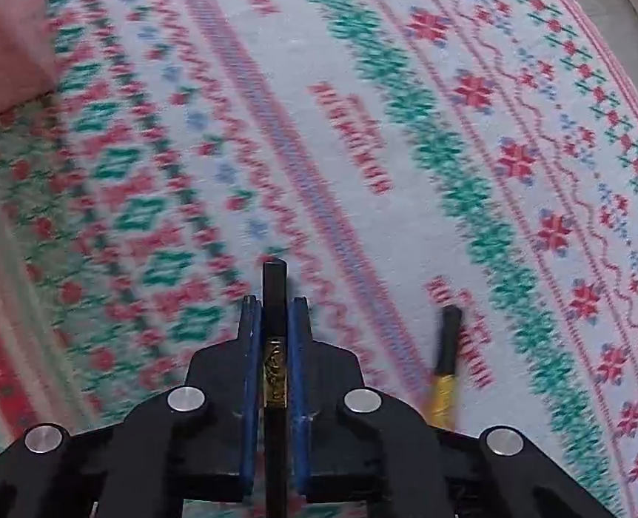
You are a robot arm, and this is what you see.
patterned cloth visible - yes
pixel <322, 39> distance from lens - 14.0 cm
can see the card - no
